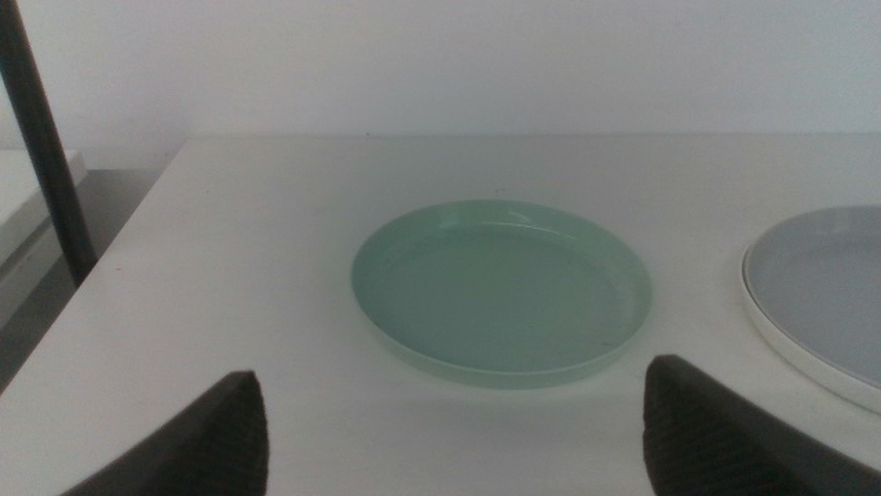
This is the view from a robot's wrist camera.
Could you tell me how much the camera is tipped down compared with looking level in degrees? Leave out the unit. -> 31
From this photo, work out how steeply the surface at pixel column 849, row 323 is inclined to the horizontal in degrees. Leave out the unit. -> 0
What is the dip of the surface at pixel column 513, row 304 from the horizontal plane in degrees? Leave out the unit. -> 0
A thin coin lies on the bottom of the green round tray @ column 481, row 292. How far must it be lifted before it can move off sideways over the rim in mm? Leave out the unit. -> 15
